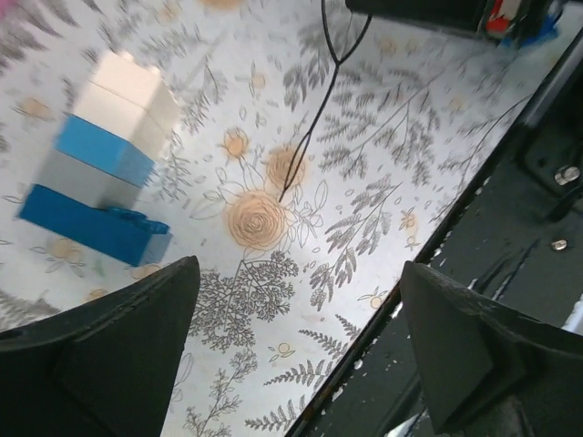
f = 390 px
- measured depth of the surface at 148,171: 26 centimetres
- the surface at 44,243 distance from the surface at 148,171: 8 centimetres
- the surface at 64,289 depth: 26 centimetres
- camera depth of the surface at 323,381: 27 centimetres
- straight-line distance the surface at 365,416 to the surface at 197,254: 17 centimetres
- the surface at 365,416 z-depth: 28 centimetres
